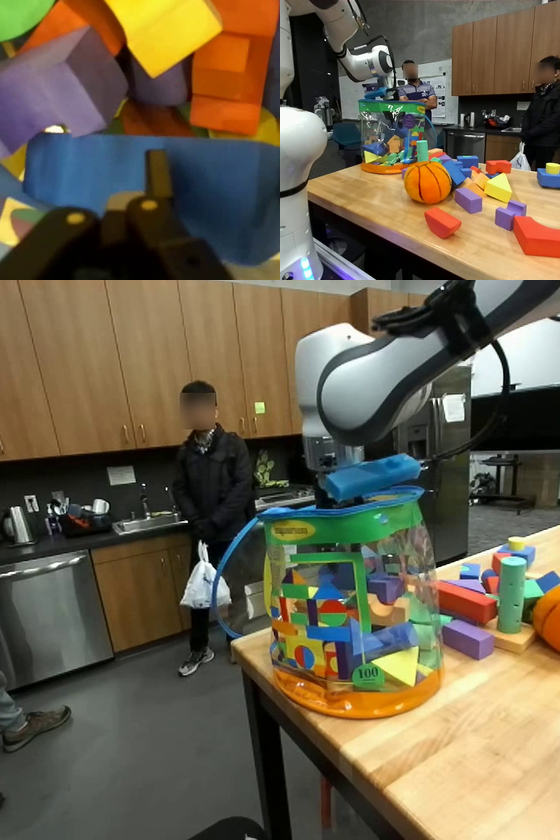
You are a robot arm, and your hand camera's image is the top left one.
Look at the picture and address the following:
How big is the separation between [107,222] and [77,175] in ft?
0.249

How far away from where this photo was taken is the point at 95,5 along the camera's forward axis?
222mm

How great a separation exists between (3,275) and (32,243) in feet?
0.038

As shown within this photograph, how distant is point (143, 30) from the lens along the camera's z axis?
19.8 centimetres

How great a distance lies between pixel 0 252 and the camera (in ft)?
0.696

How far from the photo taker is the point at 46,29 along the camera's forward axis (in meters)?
0.225

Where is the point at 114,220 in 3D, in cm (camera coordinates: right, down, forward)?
(-0.7, 2.1, 12.7)

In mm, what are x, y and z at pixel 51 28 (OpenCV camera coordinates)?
(-42, -53, 224)

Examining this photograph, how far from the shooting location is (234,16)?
0.216 meters

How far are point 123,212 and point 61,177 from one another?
3.21 inches

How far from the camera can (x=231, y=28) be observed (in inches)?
8.65

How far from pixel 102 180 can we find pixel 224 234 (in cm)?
5.5

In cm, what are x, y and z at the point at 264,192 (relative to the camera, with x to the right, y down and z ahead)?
(4.1, 1.7, 15.7)

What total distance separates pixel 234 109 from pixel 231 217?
0.307 ft

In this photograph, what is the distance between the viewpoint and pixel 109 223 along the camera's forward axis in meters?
0.125

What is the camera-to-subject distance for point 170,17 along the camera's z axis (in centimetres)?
19.3

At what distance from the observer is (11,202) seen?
0.231 m
